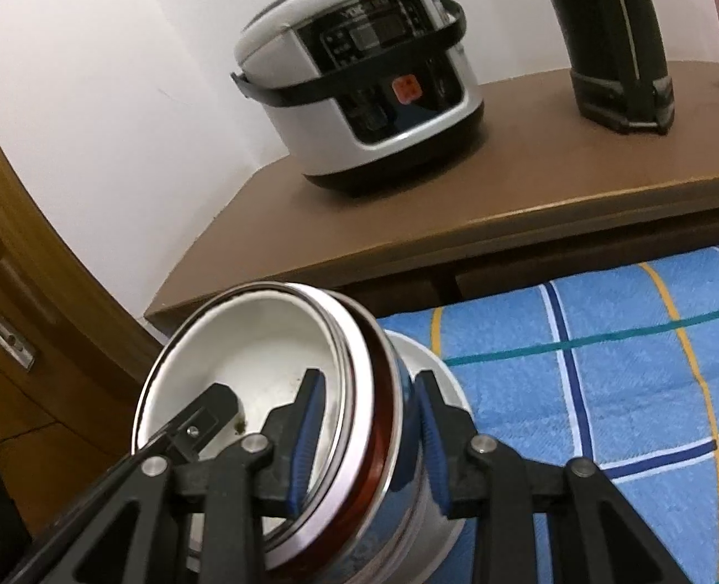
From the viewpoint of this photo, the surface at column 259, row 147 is 61.8 cm away.
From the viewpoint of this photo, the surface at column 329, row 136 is 25.9 cm away.
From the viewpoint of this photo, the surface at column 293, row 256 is 29.3 cm away.
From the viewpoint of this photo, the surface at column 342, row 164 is 27.6 cm away.
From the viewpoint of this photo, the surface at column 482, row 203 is 22.6 cm away.
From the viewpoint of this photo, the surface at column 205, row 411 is 13.0 cm away.
